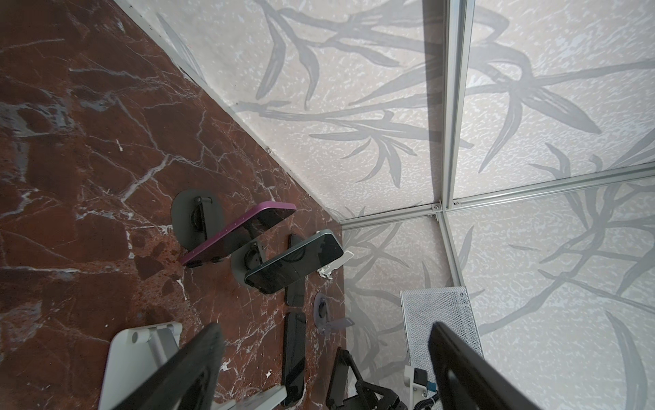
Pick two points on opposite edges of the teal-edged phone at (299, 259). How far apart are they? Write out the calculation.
Physical size ≈ 14.8 cm
Endpoints: (251, 286), (336, 239)
Size in the image = sqrt((336 - 251)^2 + (286 - 239)^2) = 97 px
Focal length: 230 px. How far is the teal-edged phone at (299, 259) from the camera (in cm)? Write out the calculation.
Distance from the camera = focal length * physical size / size in the image = 230 * 14.8 / 97 = 35.1 cm
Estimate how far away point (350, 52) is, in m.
0.375
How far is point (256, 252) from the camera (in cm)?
40.9
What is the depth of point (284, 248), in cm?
50.8
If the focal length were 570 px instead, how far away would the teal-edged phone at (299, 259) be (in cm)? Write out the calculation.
Distance from the camera = focal length * physical size / size in the image = 570 * 14.8 / 97 = 87.0 cm
